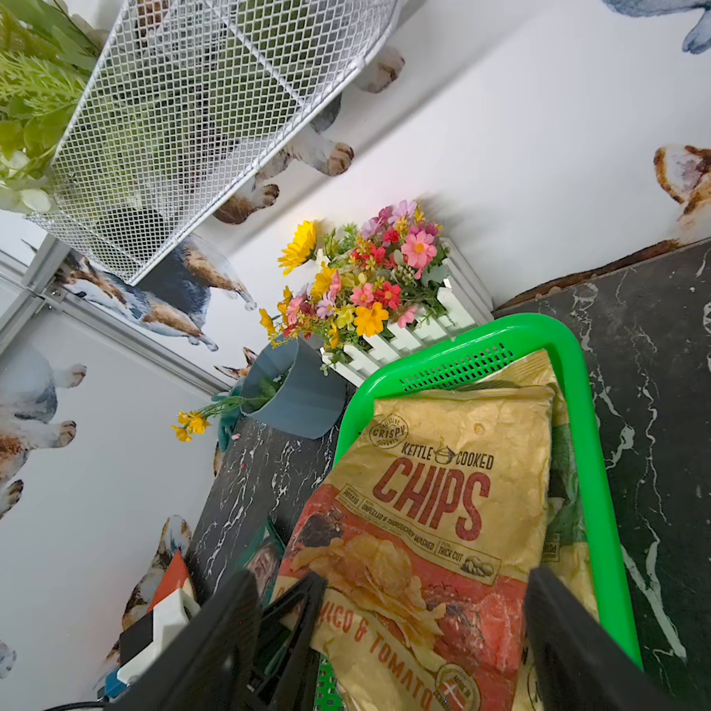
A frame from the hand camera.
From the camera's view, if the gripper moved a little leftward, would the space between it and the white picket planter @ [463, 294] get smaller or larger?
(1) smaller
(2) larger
2
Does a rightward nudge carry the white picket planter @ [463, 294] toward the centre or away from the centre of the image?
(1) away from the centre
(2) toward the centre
1
